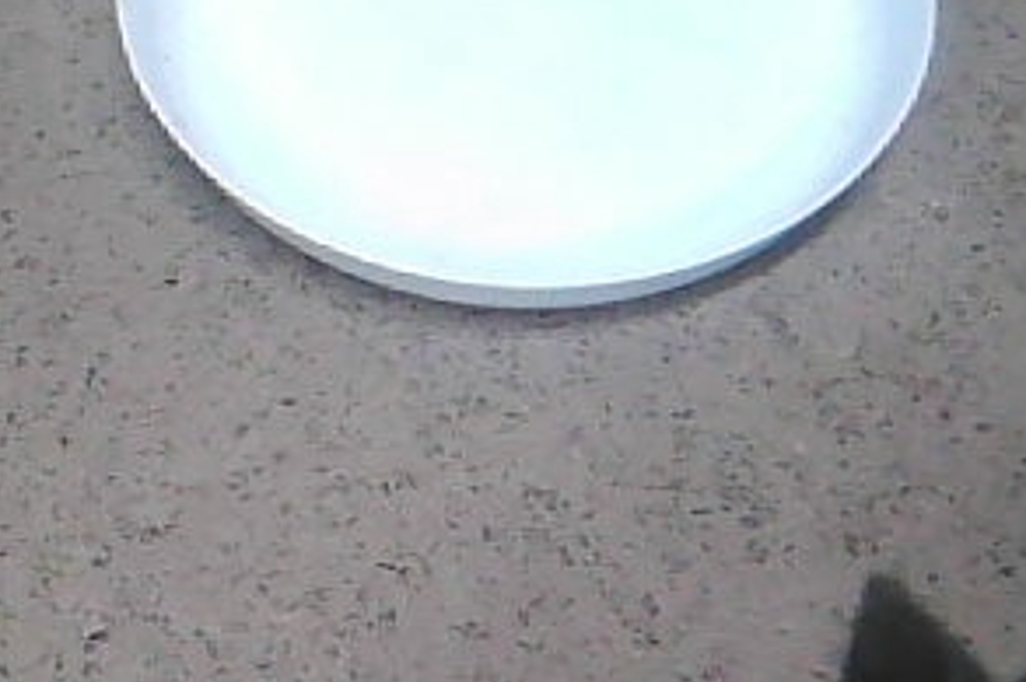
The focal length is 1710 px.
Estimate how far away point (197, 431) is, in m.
0.342
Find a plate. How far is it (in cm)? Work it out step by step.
Position in the image: (523, 8)
Opposite edges: (120, 8), (933, 8)
Apparent size = 933 - 120 = 813 px
Actual size ≈ 18.1 cm
Depth = focal length · actual size / apparent size = 1710 · 18.1 / 813 = 38.1 cm
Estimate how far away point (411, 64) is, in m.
0.393
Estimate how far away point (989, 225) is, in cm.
37.1
